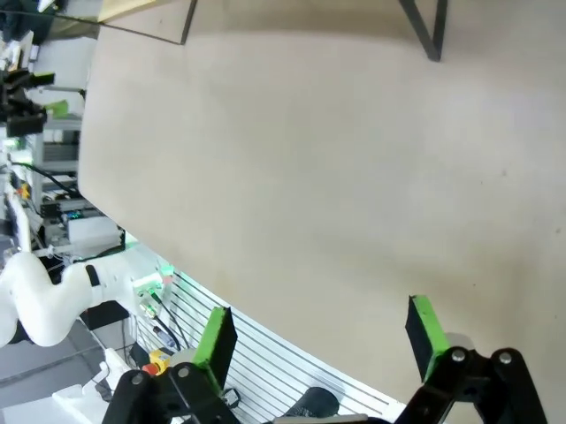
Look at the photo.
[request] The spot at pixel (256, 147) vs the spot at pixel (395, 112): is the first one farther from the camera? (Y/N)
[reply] Y.
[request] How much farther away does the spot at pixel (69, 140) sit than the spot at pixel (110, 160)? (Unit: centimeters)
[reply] 152cm.
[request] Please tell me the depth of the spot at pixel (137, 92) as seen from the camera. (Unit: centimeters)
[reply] 54cm.
